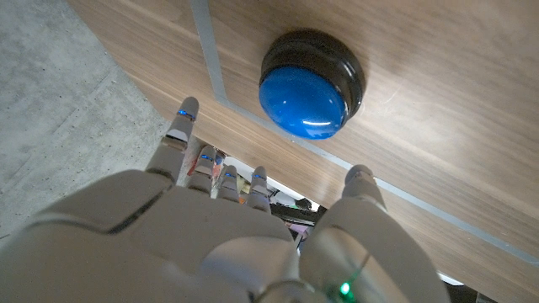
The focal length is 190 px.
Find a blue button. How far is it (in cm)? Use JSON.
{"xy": [301, 103], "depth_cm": 13.9}
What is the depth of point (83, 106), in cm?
32.8
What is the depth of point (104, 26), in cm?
25.7
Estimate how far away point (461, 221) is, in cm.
23.4
